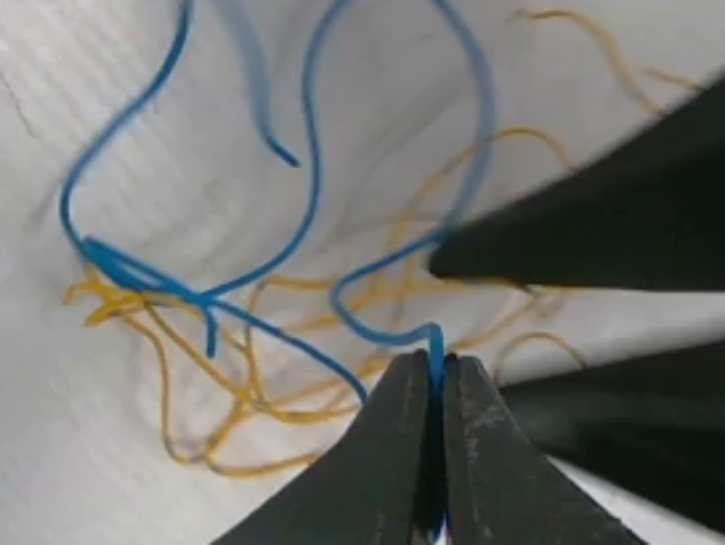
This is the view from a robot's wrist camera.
Q1. So how far away from us is point (x=721, y=365) in this picture (inches)?
A1. Point (x=721, y=365) has a depth from the camera of 6.5 in.

Q2. quick check: point (x=386, y=171) or point (x=17, y=275) closer to cam?
A2. Of point (x=386, y=171) and point (x=17, y=275), the lower depth value goes to point (x=17, y=275).

Q3. When you look at this picture and think about how far things are from the camera, which would you say is nearer, point (x=285, y=535) or point (x=604, y=41)?
A3. Of point (x=285, y=535) and point (x=604, y=41), nearest the camera position is point (x=285, y=535).

